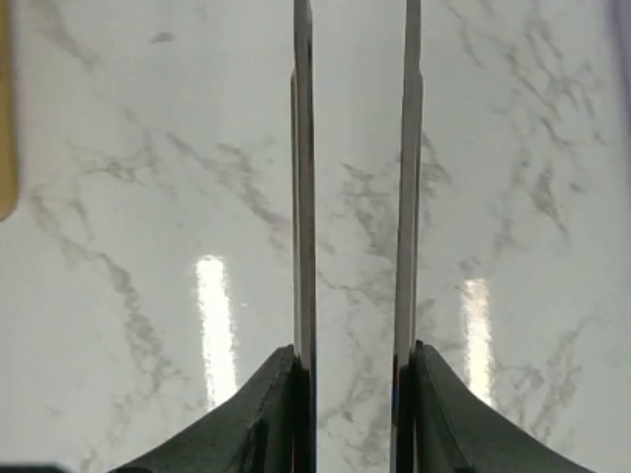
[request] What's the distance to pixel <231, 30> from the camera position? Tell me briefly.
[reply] Close to 36.3 cm.
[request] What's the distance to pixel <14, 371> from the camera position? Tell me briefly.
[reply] Close to 37.6 cm.
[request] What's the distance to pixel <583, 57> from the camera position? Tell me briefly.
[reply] Close to 36.4 cm.
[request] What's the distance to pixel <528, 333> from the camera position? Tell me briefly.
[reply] Close to 37.5 cm.
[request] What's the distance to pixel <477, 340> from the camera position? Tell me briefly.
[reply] Close to 37.6 cm.
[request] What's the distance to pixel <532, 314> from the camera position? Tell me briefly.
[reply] Close to 37.5 cm.
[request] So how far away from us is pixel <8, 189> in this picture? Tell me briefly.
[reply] Close to 35.8 cm.
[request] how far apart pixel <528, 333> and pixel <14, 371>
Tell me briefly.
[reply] roughly 31.9 cm
